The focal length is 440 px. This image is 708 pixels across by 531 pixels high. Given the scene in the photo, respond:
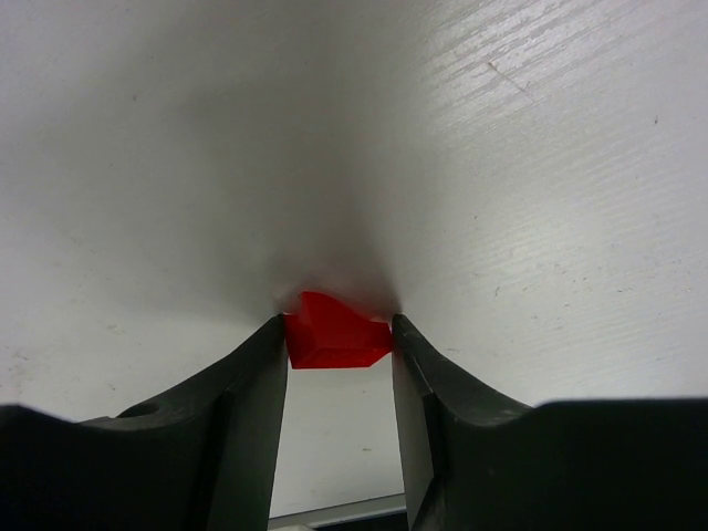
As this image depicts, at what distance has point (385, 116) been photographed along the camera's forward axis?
0.315 feet

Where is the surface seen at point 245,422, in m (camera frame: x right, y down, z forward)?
(-0.022, 0.030, 0.085)

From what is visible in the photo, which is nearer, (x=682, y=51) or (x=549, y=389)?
(x=682, y=51)

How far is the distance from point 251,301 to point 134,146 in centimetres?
5.9

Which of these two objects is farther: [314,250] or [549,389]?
[549,389]

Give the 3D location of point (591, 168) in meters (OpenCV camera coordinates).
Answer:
(0.058, -0.025, 0.108)

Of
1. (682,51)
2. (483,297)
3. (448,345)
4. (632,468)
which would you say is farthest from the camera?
(448,345)

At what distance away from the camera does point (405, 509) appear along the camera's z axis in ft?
0.329

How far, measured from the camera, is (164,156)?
0.101 metres

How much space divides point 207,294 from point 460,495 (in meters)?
0.103

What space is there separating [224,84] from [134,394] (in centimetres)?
14.7

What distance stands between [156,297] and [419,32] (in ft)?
0.354

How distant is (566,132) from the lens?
10.0cm

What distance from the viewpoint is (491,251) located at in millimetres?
128

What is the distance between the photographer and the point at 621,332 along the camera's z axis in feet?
0.534

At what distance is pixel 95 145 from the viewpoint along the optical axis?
9.8 centimetres

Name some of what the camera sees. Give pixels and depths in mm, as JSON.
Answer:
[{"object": "small red brick", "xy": [335, 332], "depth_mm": 135}, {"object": "white table", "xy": [498, 165], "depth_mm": 106}]

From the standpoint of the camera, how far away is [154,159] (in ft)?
0.333
